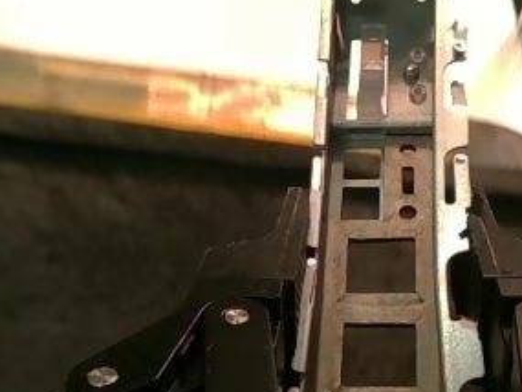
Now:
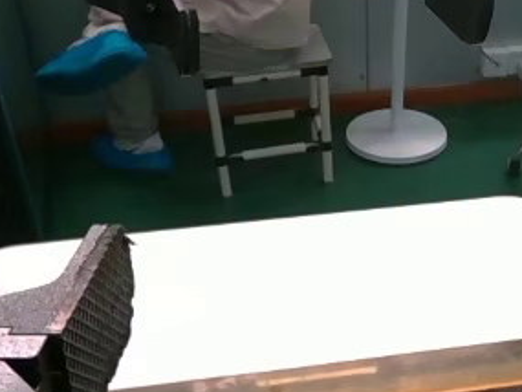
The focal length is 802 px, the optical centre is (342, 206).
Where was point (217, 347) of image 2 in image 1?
[19, 17]
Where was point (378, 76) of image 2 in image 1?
out of view
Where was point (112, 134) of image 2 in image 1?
out of view
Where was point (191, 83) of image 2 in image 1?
out of view
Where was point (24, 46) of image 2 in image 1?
out of view
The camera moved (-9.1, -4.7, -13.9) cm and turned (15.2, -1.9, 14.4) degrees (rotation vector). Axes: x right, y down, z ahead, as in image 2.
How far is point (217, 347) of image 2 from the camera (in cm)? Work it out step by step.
Match in image 1: (19, 17)
Lens distortion: small
With the camera's turn undone = (19, 17) rotated by (-15.2, 1.9, -14.4) degrees = (44, 312)
Parallax in x = 44 - 217 = -173 px
Pixels from centre = 44 - 342 = -298 px
Depth = (focal length * move right - pixels from centre * move ahead) / parallax = (802 * (-9.1) - (-298) * (-13.9)) / (-173) = (-7298.2 - 4142.2) / (-173) = -11440.4 / (-173) = 66.1 cm
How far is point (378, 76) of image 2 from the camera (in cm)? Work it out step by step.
Match in image 1: out of view, so can't triangulate
Depth by eye: about 282.0 cm
